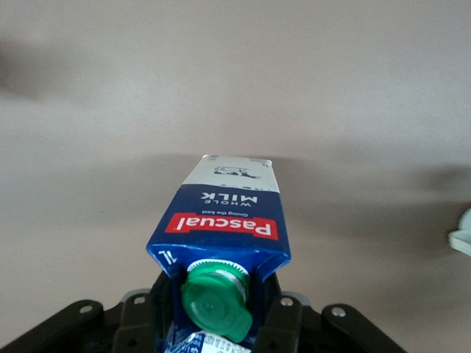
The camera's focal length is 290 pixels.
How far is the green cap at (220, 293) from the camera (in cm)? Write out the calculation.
Real span ≈ 3.1 cm
Opposite edges: (206, 330), (232, 266)
Span in pixels = √((232 − 206)² + (330 − 266)²) = 69 px
Depth = focal length × real span / span in pixels = 290 × 3.1 / 69 = 13.0 cm
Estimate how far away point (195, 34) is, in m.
0.395
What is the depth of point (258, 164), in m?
0.259
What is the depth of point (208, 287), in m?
0.122
